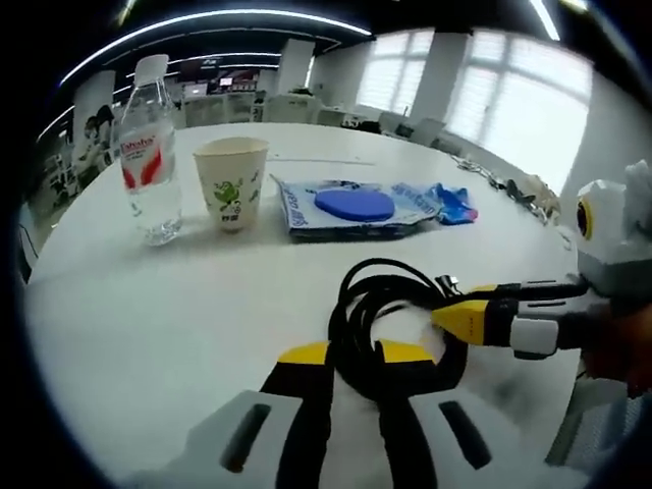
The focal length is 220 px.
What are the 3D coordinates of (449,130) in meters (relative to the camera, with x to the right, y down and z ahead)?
(1.312, -1.549, 2.243)

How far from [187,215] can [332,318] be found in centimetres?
20.2

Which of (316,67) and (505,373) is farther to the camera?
(316,67)

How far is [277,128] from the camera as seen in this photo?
2.197ft

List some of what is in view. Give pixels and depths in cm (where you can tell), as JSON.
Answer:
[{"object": "smooth white desk", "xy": [183, 306], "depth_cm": 11.9}, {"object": "glossy black cable", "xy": [378, 317]}, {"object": "upright paper cup", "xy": [232, 182], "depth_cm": 15.8}, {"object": "clear plastic water bottle", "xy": [149, 153]}]

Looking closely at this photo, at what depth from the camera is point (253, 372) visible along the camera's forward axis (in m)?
0.103

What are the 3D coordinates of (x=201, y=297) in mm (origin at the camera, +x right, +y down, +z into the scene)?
(-108, 35, 130)

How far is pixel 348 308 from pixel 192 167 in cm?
37.7

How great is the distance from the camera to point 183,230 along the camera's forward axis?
0.177m

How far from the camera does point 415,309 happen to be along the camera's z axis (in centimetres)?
17.0

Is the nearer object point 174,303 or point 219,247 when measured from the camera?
point 174,303

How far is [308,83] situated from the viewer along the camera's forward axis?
4.649 m

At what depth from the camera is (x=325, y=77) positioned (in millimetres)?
4555

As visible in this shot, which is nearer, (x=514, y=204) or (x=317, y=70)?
(x=514, y=204)

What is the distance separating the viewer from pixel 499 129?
165.6cm

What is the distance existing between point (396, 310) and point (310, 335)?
0.072m

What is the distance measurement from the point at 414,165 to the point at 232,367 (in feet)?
2.195

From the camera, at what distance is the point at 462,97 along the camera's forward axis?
1.910 m
